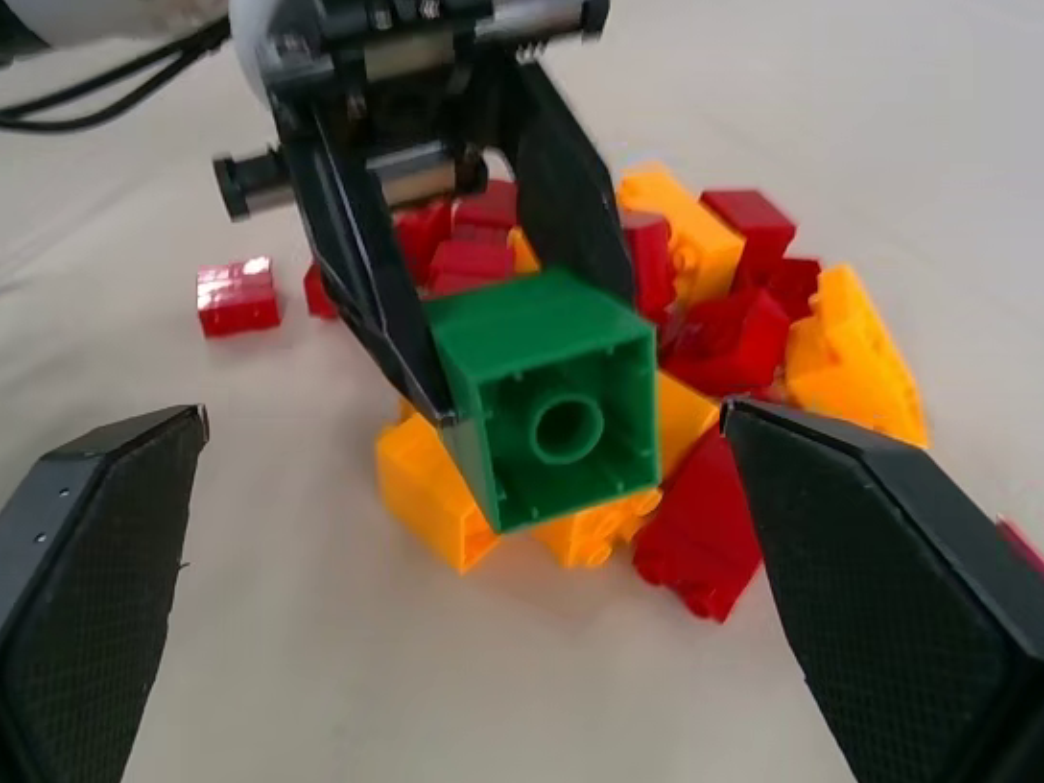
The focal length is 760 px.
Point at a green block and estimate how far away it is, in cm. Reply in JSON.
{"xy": [547, 359], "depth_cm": 12.5}
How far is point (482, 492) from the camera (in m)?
0.14
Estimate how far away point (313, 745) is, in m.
0.19
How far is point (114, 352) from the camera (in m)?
0.29
